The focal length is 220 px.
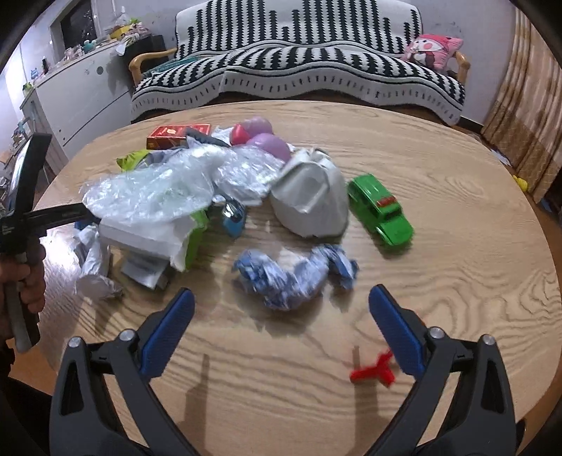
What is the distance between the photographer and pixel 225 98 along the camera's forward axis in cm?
75.9

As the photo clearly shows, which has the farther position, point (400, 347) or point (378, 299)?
point (378, 299)

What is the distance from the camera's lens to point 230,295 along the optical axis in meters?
0.156

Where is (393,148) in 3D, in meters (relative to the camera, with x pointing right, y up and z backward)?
(0.155, 0.114, -0.258)

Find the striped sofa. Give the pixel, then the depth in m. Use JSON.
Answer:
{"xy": [299, 60], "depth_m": 0.638}

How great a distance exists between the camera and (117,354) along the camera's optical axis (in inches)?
1.99

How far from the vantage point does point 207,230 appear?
0.194 m

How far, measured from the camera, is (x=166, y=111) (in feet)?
2.640

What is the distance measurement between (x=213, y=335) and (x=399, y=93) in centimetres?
95.2

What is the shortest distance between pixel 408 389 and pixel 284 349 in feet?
0.322

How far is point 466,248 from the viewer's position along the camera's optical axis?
16.1 cm

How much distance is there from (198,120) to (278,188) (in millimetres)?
301

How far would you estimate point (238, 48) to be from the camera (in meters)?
0.900

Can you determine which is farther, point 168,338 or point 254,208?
point 254,208

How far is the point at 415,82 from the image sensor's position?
1.909ft

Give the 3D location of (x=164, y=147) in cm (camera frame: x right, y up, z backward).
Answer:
(-15.7, 11.0, -24.1)

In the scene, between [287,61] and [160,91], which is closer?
[287,61]

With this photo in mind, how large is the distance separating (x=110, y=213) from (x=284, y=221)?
0.468ft

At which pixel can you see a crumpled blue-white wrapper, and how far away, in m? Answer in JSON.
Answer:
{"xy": [292, 277], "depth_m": 0.130}
